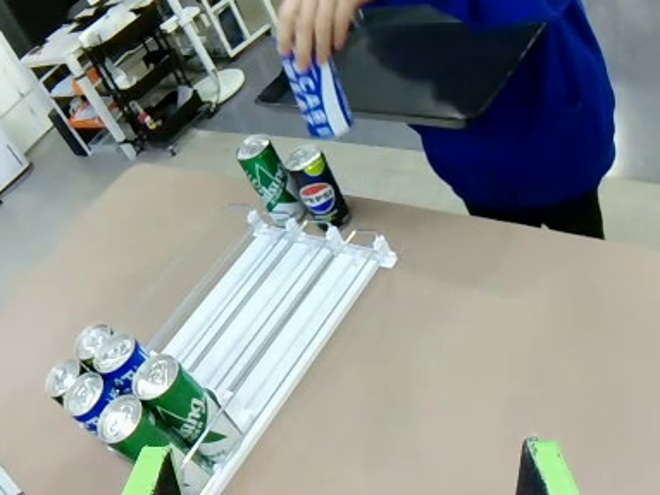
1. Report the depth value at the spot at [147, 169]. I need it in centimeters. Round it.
120cm
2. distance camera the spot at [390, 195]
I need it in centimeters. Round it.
233cm
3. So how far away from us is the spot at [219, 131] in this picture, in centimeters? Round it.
326cm
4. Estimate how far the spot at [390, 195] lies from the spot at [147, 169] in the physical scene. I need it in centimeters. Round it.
127cm
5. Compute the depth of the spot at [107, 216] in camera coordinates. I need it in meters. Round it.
1.14m
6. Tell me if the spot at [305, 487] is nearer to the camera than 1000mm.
yes
